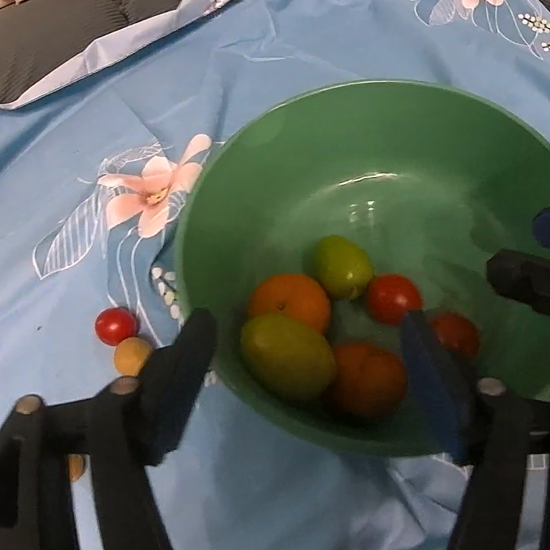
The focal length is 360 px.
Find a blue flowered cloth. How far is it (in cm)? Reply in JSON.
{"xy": [100, 137], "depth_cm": 33.5}
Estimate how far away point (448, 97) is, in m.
0.203
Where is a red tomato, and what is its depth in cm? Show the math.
Pixel: (393, 295)
Edges: (369, 313), (411, 282)
Size in the image = sqrt((411 - 369)^2 + (313 - 282)^2) = 52 px
True size ≈ 2.9 cm
Distance from the camera = focal length * true size / size in the image = 360 * 2.9 / 52 = 20.1 cm
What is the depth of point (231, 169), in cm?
19.3
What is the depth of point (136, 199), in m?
0.246
